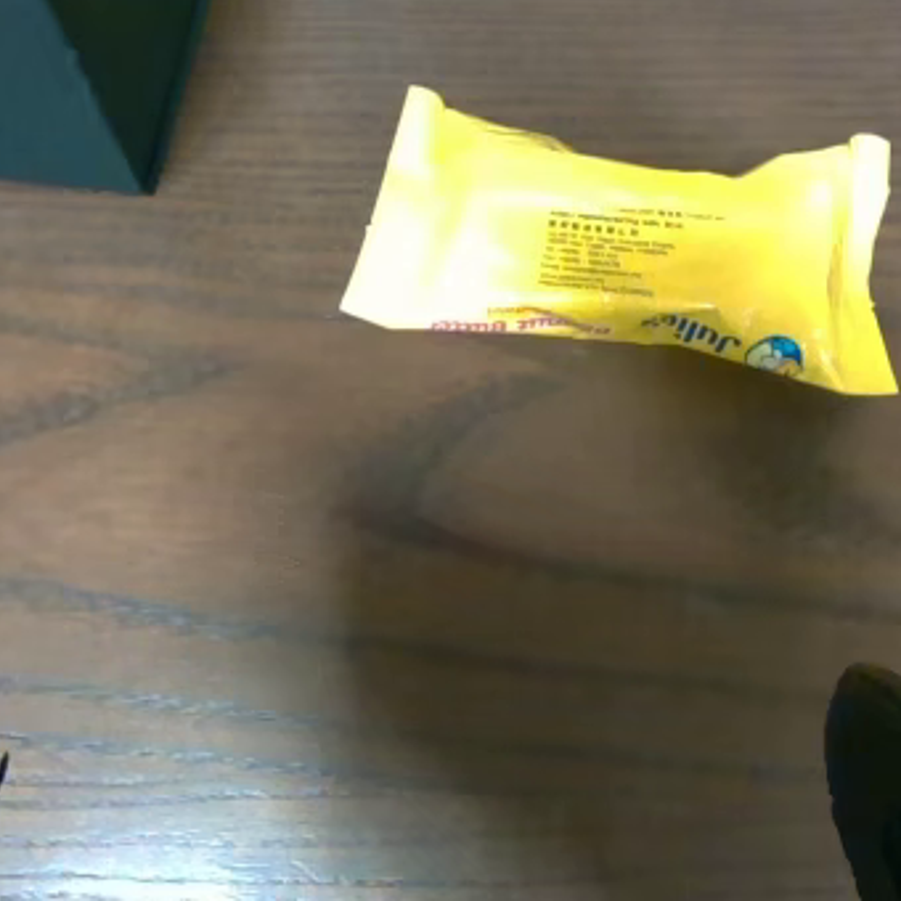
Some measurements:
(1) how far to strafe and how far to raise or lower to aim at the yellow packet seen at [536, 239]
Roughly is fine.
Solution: To point right at the yellow packet seen at [536, 239], I need to shift 3 centimetres right and 3 centimetres up.
